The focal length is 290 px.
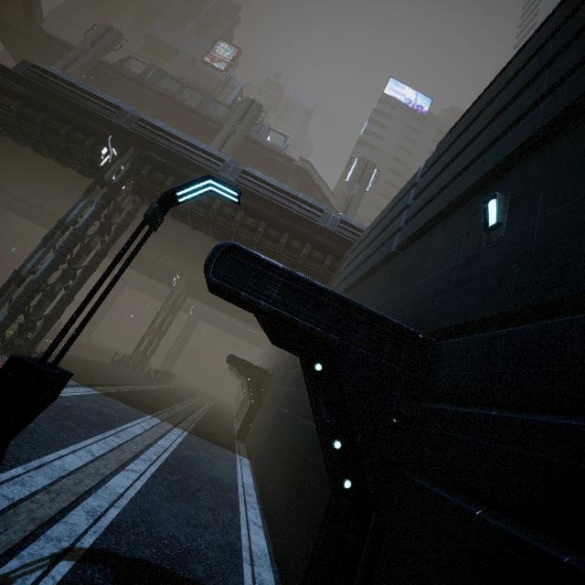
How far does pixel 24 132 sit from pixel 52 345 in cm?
1951

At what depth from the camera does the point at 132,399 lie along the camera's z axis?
17234 millimetres

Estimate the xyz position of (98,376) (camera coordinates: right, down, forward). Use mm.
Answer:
(-13146, 5661, 19797)

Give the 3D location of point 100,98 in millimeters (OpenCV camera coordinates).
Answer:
(-10186, -10283, 15484)

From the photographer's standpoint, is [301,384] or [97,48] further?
[97,48]

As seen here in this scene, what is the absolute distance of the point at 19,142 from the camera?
55.4 ft

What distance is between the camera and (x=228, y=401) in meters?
53.7

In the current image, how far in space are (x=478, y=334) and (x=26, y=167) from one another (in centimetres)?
3515

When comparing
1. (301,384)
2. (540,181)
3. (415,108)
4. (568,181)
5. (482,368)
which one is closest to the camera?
(482,368)

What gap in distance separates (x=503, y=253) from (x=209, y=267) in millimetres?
4264

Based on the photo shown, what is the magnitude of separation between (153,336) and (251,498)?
2595cm

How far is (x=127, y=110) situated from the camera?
51.8ft

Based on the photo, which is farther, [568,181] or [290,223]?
[290,223]

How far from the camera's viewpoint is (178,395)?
2938cm

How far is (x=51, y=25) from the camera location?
198 ft

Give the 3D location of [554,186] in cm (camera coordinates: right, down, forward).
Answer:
(354, -144, 395)

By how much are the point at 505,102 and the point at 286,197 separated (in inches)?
433

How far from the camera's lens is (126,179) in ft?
50.8

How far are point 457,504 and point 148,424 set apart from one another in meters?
14.1

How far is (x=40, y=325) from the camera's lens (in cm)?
1494

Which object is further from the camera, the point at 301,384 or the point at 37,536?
the point at 301,384

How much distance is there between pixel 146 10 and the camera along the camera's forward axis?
2496 inches

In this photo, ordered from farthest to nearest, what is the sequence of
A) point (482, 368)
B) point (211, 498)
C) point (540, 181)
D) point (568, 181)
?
point (211, 498)
point (540, 181)
point (568, 181)
point (482, 368)
